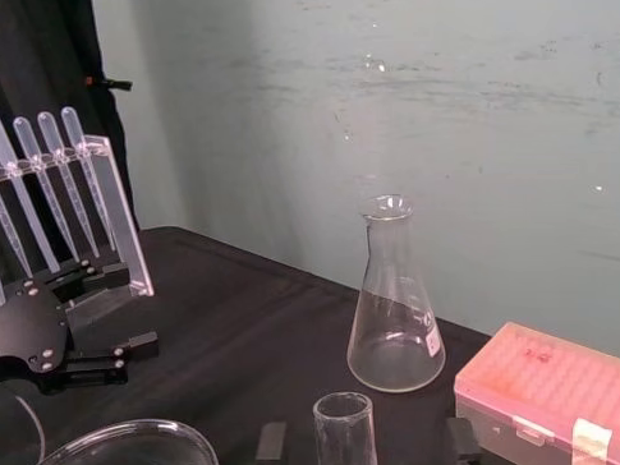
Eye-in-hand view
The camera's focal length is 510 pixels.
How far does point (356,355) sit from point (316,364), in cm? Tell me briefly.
Going straight from point (316,364) to point (356,355) covers 5.0 centimeters.

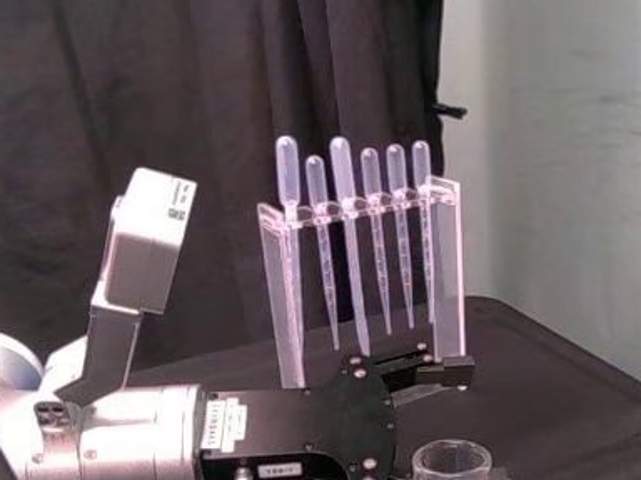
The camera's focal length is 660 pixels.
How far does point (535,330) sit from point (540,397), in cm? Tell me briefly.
Going straight from point (540,397) to point (535,330) covers 14.2 centimeters.

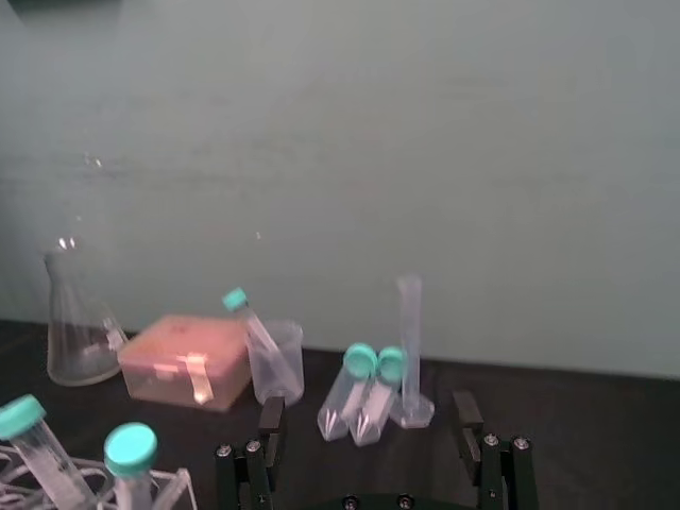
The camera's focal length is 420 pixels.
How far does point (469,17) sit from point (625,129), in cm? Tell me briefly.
Going straight from point (625,129) to point (469,17) covers 26.7 centimeters.

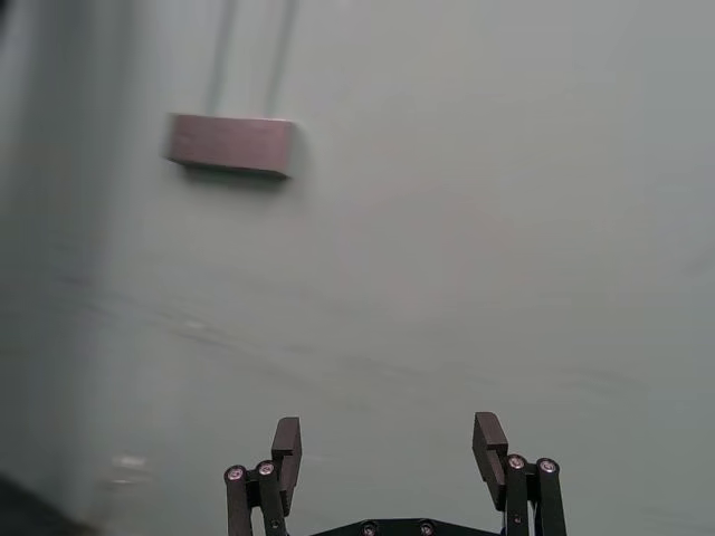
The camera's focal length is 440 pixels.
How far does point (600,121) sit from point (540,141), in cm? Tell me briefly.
Going straight from point (540,141) to point (600,121) covers 7.8 centimeters.

